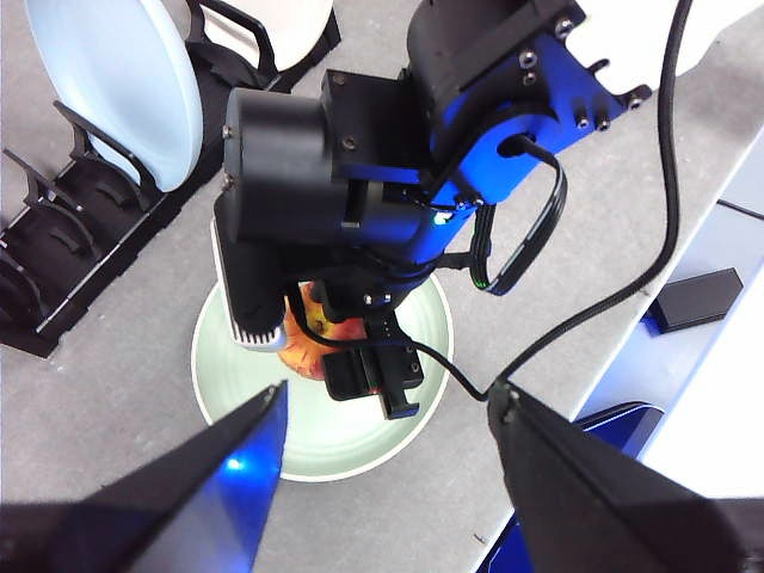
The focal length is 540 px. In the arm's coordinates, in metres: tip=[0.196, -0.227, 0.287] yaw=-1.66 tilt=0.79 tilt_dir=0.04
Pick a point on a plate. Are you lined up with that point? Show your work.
Plate: at (338, 441)
Where the gripper would land if lowered vertically: (446, 487)
Offset right in the picture ~ -0.078 m
Offset up in the picture ~ 0.033 m
Picture right, in the arm's axes = (cos(yaw), sin(yaw)) = (cos(-1.66), sin(-1.66)) = (-0.089, -0.996)
Picture up, in the arm's axes = (-sin(yaw), cos(yaw)) = (0.996, -0.089)
Move = offset right * picture right + offset up * picture up = -0.078 * (-0.089, -0.996) + 0.033 * (0.996, -0.089) = (0.040, 0.075) m
Goal = tip + move = (0.196, -0.227) + (0.040, 0.075) = (0.236, -0.152) m
Length of the move = sqrt(0.040**2 + 0.075**2) = 0.085 m
Lined up (within 0.02 m)? 0.085 >= 0.02, so no
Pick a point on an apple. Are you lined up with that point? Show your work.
Apple: at (301, 355)
Where the gripper would land if lowered vertically: (446, 487)
Offset right in the picture ~ -0.095 m
Offset up in the picture ~ 0.084 m
Picture right, in the arm's axes = (cos(yaw), sin(yaw)) = (cos(-1.66), sin(-1.66)) = (-0.089, -0.996)
Picture up, in the arm's axes = (-sin(yaw), cos(yaw)) = (0.996, -0.089)
Move = offset right * picture right + offset up * picture up = -0.095 * (-0.089, -0.996) + 0.084 * (0.996, -0.089) = (0.092, 0.087) m
Goal = tip + move = (0.196, -0.227) + (0.092, 0.087) = (0.288, -0.140) m
Length of the move = sqrt(0.092**2 + 0.087**2) = 0.127 m
Lined up (within 0.02 m)? 0.127 >= 0.02, so no
